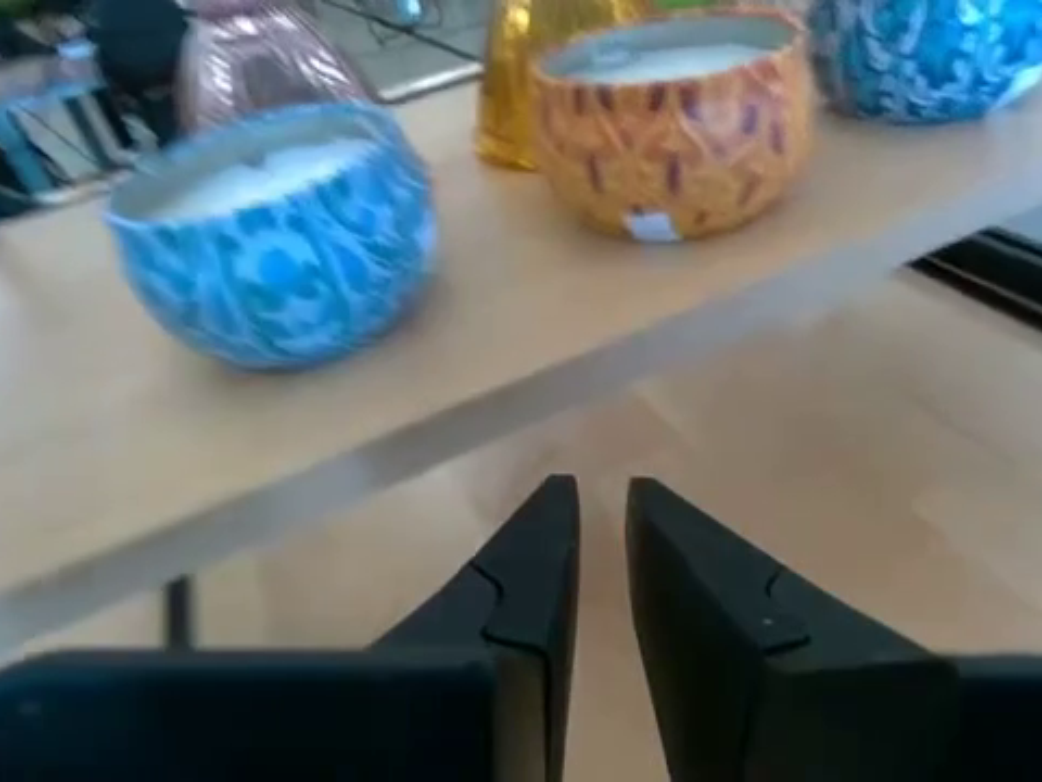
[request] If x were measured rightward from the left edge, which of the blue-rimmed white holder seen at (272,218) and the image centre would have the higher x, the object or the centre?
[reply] The centre.
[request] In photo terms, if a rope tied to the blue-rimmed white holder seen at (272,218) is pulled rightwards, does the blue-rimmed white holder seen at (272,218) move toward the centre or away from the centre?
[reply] Toward the centre.
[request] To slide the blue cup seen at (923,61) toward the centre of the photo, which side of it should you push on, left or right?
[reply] Right.
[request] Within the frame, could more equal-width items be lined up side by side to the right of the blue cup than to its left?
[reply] No.
